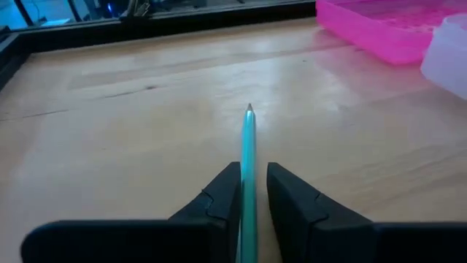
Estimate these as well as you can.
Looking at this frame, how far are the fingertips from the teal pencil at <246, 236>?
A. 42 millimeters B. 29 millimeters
B
